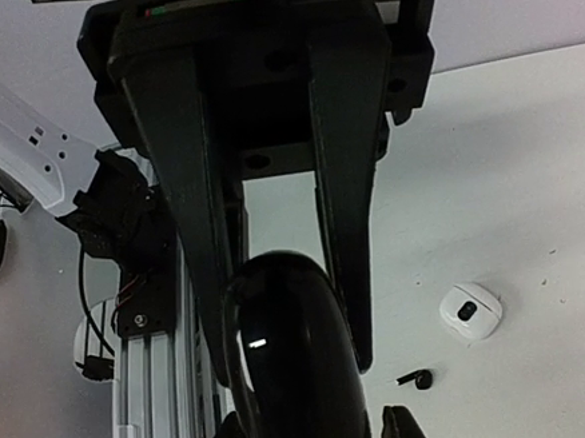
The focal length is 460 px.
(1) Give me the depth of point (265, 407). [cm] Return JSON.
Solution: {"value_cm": 7.5}
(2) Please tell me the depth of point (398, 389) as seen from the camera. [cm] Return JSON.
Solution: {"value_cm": 38.1}
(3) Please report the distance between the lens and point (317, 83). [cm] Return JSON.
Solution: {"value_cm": 10.0}
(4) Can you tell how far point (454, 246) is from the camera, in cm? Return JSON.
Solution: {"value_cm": 43.8}
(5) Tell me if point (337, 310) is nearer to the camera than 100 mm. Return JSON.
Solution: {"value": true}
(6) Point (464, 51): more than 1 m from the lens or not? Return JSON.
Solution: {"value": false}
